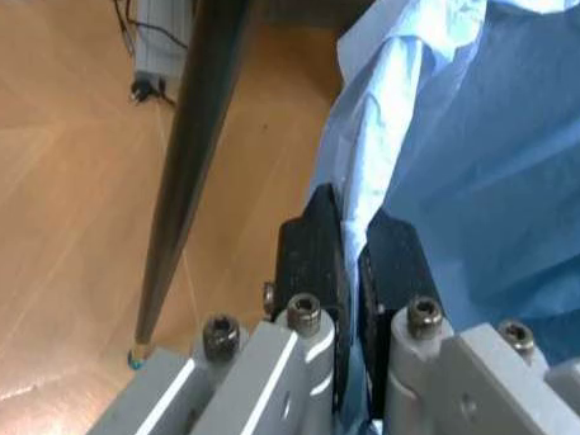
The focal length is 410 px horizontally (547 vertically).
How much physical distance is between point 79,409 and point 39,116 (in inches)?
18.61

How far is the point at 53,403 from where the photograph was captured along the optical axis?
752 mm

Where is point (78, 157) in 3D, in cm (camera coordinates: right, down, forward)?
(-45.3, -9.6, 90.2)

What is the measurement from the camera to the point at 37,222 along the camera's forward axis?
32.86 inches

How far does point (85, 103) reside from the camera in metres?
0.946

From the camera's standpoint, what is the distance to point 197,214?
95.5cm

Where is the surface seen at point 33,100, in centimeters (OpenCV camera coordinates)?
(-55.1, -18.9, 90.7)

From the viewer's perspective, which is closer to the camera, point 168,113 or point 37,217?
point 37,217

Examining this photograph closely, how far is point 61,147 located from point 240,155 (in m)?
0.393

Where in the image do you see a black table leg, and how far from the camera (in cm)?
(189, 146), 40.5 cm

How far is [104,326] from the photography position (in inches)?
32.26

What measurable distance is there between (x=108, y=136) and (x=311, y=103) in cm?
53.9

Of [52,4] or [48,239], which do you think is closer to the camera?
[48,239]

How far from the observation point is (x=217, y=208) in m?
0.977

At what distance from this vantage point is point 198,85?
1.164 feet

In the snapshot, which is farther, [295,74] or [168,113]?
[295,74]

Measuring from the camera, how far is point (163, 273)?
0.573 m

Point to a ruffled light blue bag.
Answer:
[537,119]

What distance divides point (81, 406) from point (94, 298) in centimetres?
15.2
